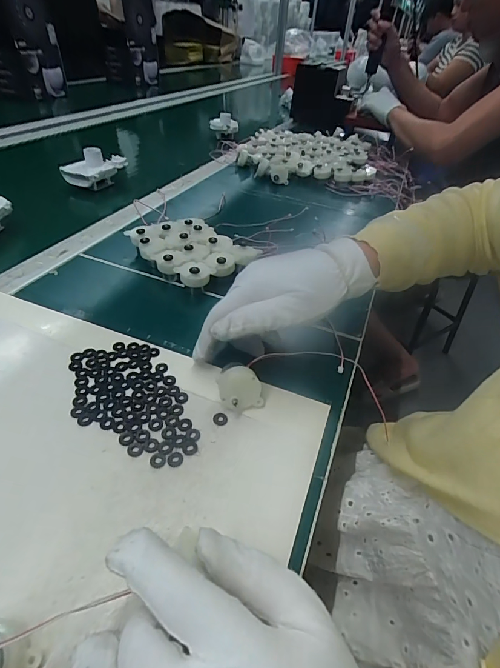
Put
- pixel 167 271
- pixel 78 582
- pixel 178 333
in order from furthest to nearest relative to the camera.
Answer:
pixel 167 271 → pixel 178 333 → pixel 78 582

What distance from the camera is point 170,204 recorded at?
21.91 inches

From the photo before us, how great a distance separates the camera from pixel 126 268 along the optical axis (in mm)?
419

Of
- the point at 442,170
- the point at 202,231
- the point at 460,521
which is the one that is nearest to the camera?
the point at 460,521

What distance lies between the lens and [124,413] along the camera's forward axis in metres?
0.269

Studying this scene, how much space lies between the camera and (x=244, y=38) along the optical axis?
6.658 ft

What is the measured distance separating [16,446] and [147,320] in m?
0.154

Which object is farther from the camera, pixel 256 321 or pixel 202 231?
pixel 202 231

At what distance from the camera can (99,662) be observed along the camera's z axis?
14.7 centimetres

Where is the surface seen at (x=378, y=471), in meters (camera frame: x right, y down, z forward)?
(0.116, 0.124, 0.320)

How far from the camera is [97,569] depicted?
19.5 cm

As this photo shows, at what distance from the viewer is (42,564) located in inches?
7.75

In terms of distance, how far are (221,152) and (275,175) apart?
20.7 centimetres

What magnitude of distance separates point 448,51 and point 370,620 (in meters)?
2.359

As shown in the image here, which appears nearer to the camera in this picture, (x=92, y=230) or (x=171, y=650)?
(x=171, y=650)

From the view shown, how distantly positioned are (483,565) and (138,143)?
1.833 metres

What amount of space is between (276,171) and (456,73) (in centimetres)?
194.8

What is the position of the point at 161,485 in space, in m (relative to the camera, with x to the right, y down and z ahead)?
(-0.058, 0.099, 0.232)

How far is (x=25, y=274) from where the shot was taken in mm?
395

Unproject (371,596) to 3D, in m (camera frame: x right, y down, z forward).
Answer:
(0.098, 0.212, 0.286)

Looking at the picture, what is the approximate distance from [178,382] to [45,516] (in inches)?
4.91

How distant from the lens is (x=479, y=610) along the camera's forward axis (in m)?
0.198

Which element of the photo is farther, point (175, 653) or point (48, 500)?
point (48, 500)
